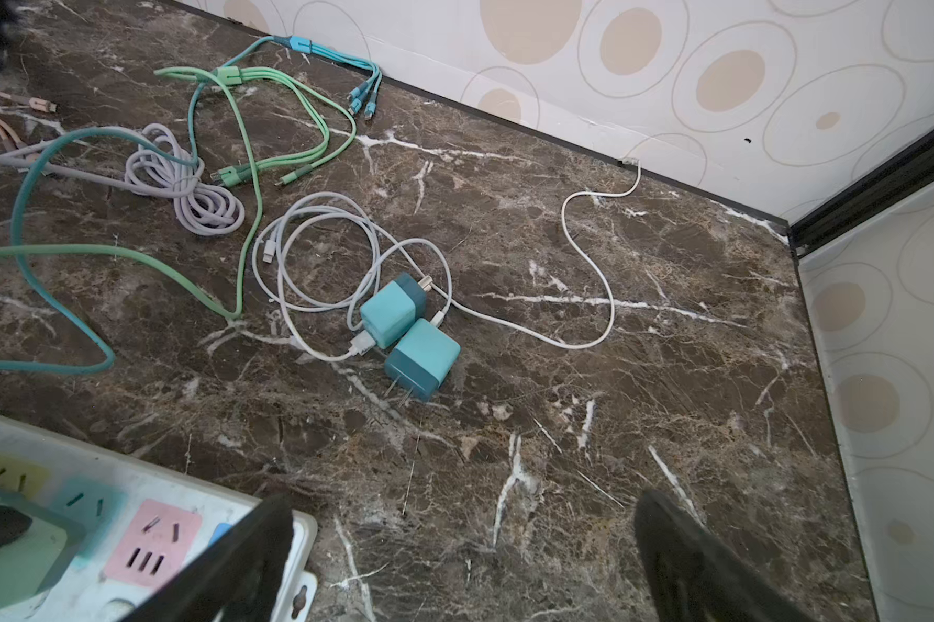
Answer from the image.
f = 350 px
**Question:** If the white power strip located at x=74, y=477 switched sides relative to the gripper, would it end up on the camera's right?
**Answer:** yes

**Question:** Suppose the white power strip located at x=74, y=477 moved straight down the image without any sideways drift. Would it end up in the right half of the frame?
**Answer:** no

